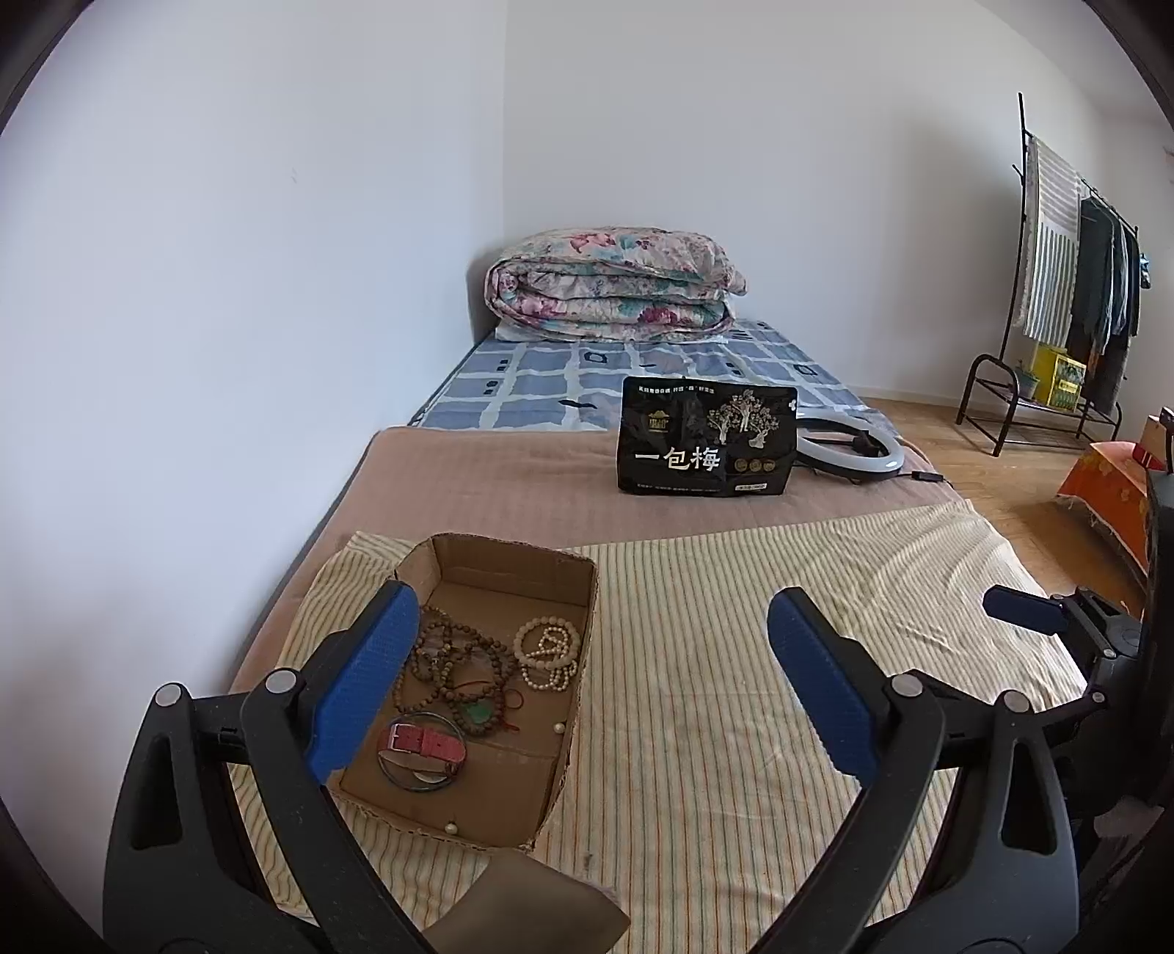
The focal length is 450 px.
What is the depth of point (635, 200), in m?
1.473
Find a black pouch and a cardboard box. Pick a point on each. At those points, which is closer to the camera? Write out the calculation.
Black pouch: pixel (690, 435), depth ~ 56.6 cm
Cardboard box: pixel (491, 584), depth ~ 42.2 cm
Comparison: 42.2 < 56.6
Closer: cardboard box
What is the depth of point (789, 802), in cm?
24.0
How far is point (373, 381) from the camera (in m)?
0.669
